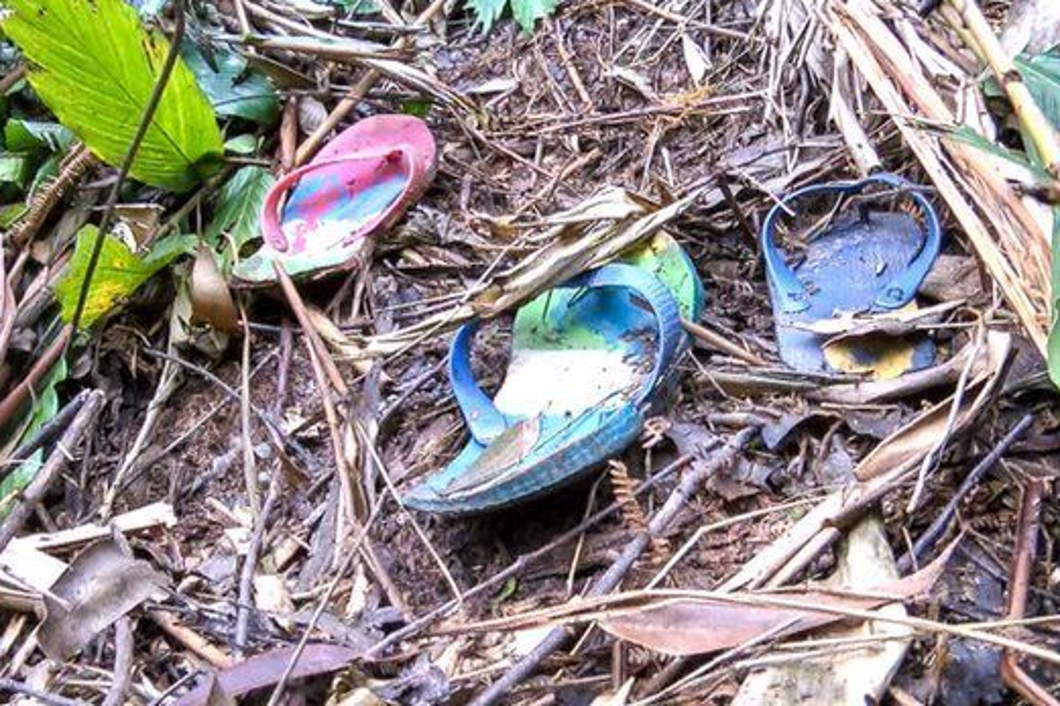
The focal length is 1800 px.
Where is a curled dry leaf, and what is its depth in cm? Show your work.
Pixel: (755, 617)
Opposite edges: (605, 629), (938, 576)
Size in the image = √((938 - 605)² + (629 - 576)²) = 337 px
Actual size ≈ 16.4 cm
Depth = focal length × actual size / size in the image = 1800 × 16.4 / 337 = 87.6 cm
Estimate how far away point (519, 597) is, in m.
0.965
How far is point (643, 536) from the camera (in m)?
0.925
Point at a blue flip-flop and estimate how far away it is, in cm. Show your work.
Pixel: (564, 387)
Opposite edges: (428, 511), (690, 265)
Size in the image = √((690 - 428)² + (511 - 265)²) = 359 px
Actual size ≈ 20.9 cm
Depth = focal length × actual size / size in the image = 1800 × 20.9 / 359 = 104.8 cm
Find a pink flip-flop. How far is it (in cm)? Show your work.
Pixel: (342, 198)
Opposite edges: (239, 279), (428, 129)
Size in the image = √((428 - 239)² + (279 - 129)²) = 241 px
Actual size ≈ 16.9 cm
Depth = focal length × actual size / size in the image = 1800 × 16.9 / 241 = 126.2 cm
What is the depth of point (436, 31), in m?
1.409
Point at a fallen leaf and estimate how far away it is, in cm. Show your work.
Pixel: (940, 416)
Opposite edges: (857, 479), (1010, 350)
Size in the image = √((1010 - 857)² + (479 - 350)²) = 200 px
Actual size ≈ 10.2 cm
Depth = focal length × actual size / size in the image = 1800 × 10.2 / 200 = 91.8 cm
